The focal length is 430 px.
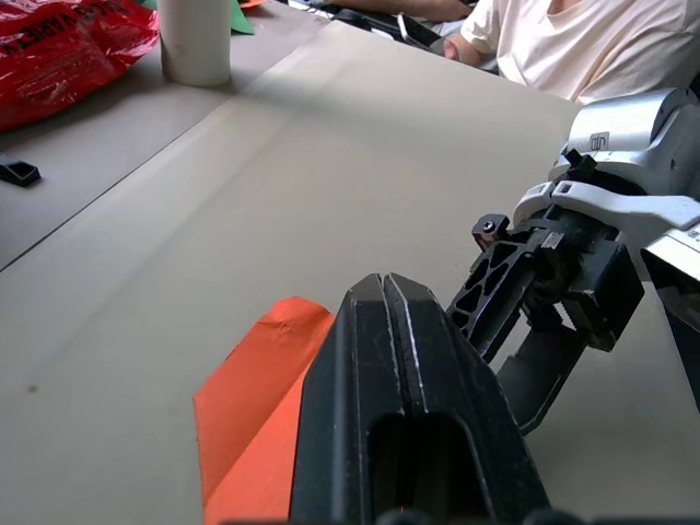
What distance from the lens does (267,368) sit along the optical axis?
8.50 inches

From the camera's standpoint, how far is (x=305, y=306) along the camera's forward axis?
245 millimetres

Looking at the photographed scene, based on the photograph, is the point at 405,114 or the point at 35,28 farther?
the point at 405,114

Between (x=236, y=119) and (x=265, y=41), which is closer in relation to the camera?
(x=236, y=119)

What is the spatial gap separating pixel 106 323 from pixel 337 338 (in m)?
0.190

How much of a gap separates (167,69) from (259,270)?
25.2 centimetres

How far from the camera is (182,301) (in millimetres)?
232

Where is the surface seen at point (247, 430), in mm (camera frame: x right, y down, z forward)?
(-46, 76, 193)

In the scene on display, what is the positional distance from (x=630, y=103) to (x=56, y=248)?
300mm

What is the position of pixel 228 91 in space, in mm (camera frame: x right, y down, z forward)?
(-117, -162, 410)

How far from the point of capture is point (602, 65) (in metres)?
0.805

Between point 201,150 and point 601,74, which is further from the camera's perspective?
point 601,74

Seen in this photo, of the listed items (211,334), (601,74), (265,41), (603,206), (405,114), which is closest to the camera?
(603,206)

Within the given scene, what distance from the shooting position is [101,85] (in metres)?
0.349

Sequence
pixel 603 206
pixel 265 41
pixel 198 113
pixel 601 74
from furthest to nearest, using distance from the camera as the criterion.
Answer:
pixel 601 74 > pixel 265 41 > pixel 198 113 > pixel 603 206

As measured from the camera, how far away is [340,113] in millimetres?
415

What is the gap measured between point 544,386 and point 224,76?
0.385 metres

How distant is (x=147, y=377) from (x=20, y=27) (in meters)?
0.277

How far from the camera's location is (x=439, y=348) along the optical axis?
6.6 centimetres

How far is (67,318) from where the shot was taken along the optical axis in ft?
0.695

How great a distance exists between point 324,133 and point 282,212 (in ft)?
0.394

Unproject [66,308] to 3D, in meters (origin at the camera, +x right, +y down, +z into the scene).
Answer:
(-0.144, 0.024, 0.215)

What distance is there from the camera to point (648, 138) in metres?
0.175
